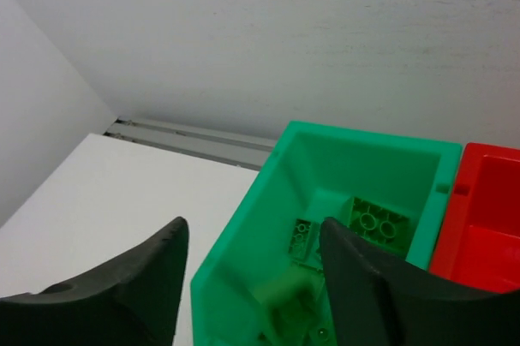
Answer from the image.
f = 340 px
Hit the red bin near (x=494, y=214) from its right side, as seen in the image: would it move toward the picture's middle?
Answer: yes
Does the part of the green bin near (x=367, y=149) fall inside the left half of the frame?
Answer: no
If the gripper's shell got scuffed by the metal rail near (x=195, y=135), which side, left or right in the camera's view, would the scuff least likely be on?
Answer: right
